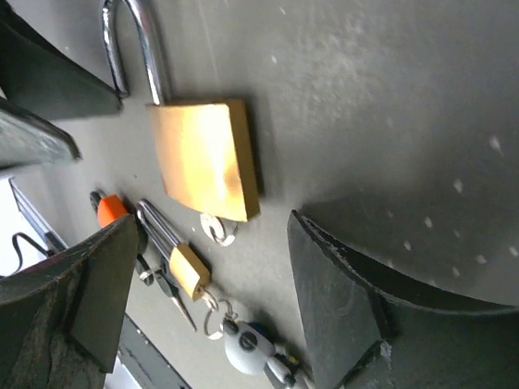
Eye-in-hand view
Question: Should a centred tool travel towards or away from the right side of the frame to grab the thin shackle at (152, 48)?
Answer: Away from

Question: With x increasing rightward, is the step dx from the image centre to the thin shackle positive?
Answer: No

